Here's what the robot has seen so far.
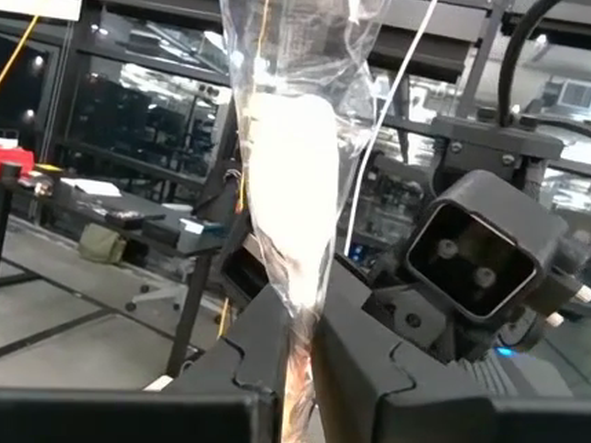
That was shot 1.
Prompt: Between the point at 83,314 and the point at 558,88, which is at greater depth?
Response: The point at 558,88.

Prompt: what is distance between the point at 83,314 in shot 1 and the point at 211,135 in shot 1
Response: 1.75 m.

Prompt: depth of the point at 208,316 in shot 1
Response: 3.18 m.

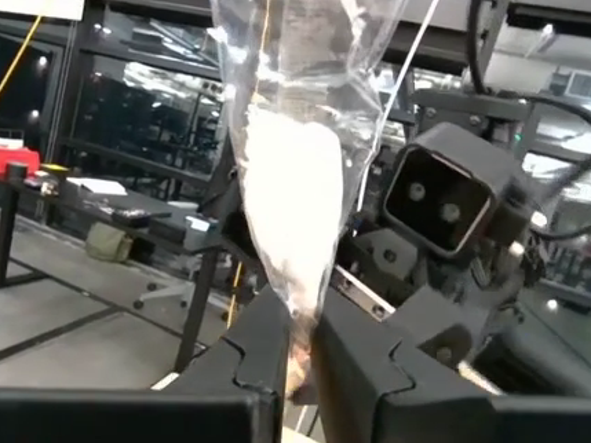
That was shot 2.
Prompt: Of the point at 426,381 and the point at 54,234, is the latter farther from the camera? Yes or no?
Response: Yes.

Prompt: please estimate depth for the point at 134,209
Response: 2.16 m.

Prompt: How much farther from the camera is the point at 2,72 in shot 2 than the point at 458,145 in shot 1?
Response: 3.76 m.

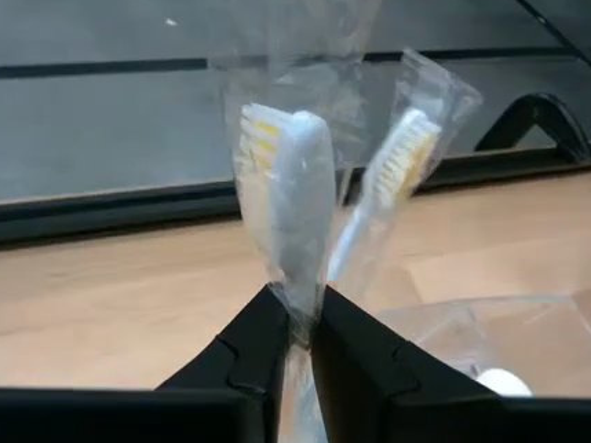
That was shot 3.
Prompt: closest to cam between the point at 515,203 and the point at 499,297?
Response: The point at 499,297.

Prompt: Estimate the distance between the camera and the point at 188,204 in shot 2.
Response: 3.62 m.

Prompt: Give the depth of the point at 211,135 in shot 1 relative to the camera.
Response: 3.68 m.

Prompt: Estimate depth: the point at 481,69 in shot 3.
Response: 2.21 m.

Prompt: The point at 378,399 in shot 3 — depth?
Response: 0.06 m.

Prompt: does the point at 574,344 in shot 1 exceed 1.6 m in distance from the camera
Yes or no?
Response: Yes.

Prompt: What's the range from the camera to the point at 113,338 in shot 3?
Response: 0.23 m.

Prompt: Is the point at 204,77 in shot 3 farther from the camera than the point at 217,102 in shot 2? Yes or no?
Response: No.

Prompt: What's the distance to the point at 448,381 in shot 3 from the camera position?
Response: 0.06 m.

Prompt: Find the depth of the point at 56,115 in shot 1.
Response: 3.71 m.

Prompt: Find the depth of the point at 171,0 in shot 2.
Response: 3.47 m.

